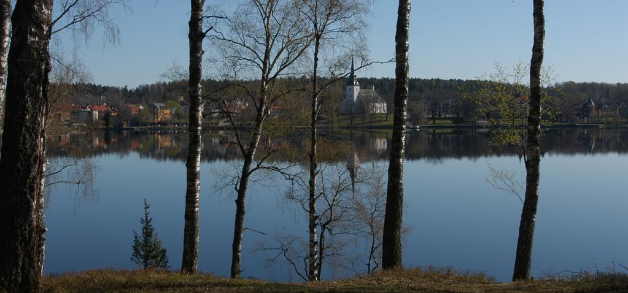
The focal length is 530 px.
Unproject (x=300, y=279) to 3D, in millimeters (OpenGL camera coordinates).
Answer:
(-514, -5057, -20156)

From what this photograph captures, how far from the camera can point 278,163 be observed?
640 inches

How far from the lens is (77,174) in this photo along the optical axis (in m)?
17.2

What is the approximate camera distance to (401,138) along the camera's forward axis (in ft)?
31.3

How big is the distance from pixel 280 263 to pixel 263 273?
4.59 ft

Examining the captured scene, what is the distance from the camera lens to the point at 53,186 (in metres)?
33.5

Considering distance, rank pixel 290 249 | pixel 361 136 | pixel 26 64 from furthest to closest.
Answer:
1. pixel 361 136
2. pixel 290 249
3. pixel 26 64

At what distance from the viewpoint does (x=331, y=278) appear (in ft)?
61.6

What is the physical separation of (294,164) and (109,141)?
224 ft

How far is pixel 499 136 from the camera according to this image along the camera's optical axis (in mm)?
14344

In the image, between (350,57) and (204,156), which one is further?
(204,156)

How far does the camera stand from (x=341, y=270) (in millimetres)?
20344

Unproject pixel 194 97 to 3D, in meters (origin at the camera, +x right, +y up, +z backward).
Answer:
(-2.14, 0.89, -9.50)

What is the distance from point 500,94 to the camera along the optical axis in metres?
14.2

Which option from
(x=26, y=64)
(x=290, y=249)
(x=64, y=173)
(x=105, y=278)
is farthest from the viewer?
(x=64, y=173)

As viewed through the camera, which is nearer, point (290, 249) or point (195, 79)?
point (195, 79)

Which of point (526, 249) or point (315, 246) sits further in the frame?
point (315, 246)

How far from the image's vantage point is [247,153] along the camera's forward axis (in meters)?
13.6

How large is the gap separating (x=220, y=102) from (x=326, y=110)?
3.29 meters

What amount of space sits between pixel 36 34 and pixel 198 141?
4068 mm

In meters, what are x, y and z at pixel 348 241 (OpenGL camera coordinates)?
(1.43, -3.95, -22.08)

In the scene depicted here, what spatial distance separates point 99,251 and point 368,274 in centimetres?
1742

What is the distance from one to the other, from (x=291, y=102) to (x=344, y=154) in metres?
4.39
